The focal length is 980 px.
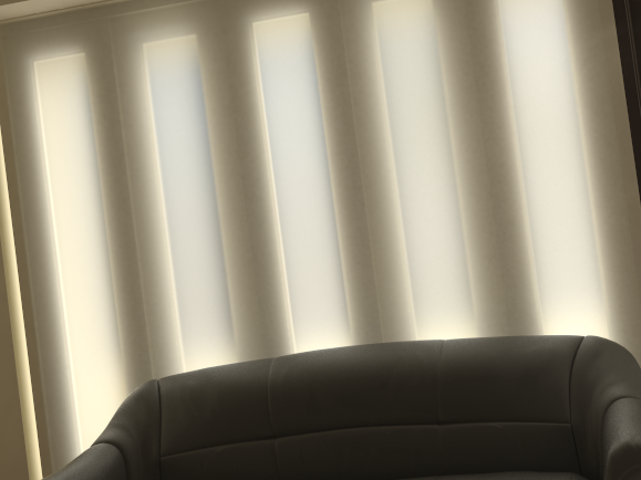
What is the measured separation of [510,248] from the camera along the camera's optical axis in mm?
4140

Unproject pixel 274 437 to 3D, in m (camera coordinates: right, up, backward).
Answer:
(-0.18, -0.79, -4.03)

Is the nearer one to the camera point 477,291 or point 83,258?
point 477,291

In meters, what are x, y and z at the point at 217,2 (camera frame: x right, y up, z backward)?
(-0.47, 1.08, -4.44)

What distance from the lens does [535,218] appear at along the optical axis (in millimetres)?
4107

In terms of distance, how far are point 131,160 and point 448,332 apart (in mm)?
1660

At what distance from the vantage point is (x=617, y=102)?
157 inches

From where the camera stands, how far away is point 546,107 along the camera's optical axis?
4.07 metres

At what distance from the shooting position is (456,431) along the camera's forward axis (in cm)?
380

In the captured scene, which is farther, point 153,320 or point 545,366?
point 153,320

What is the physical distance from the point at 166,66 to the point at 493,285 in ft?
5.86

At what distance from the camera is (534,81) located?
4.08 metres

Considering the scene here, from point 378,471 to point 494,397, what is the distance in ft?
1.78

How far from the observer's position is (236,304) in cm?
449

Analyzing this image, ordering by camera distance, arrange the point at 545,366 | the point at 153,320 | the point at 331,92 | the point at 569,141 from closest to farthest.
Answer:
the point at 545,366, the point at 569,141, the point at 331,92, the point at 153,320

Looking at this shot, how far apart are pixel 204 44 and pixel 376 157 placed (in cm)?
96

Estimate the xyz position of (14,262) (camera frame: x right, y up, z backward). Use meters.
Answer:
(-1.49, -0.11, -4.91)

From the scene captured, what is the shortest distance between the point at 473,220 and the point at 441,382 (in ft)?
2.44

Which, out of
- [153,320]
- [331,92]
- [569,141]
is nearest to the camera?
[569,141]

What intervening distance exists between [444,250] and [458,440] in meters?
0.84

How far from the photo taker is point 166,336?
4586 millimetres

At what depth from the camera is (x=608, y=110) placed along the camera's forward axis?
13.1ft

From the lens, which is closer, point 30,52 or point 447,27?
point 447,27
